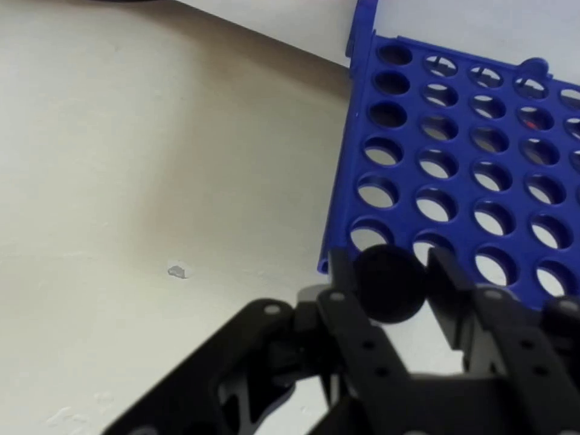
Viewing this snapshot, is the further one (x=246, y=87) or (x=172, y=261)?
(x=246, y=87)

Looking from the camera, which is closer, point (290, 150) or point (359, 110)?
point (359, 110)

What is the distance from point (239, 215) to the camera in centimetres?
36.3

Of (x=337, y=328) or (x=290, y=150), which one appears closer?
(x=337, y=328)

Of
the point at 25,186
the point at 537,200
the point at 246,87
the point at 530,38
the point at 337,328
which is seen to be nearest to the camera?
the point at 337,328

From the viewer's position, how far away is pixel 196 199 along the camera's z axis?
0.359 m

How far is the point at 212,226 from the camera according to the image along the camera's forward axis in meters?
0.352

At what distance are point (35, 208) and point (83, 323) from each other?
0.302ft

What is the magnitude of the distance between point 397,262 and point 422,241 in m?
0.068

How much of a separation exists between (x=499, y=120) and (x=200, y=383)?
10.45 inches

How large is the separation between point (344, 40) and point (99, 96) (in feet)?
0.698

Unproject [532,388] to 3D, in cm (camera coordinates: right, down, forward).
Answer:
(4.5, 3.2, 8.0)

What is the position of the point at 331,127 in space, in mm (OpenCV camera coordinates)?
(42, -89, 439)

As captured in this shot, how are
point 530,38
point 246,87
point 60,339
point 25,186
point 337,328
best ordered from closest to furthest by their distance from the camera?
point 337,328
point 60,339
point 25,186
point 530,38
point 246,87

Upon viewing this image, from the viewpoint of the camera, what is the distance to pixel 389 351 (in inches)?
3.67

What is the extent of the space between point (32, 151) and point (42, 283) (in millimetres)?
106

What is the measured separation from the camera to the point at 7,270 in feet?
0.974

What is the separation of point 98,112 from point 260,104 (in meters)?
0.142

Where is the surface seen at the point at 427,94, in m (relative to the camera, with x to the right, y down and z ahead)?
(0.097, -0.087, 0.309)

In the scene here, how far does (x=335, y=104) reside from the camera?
455 mm

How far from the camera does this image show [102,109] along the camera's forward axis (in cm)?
37.5

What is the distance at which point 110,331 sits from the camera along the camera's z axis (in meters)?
0.295

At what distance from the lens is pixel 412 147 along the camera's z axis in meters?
0.264
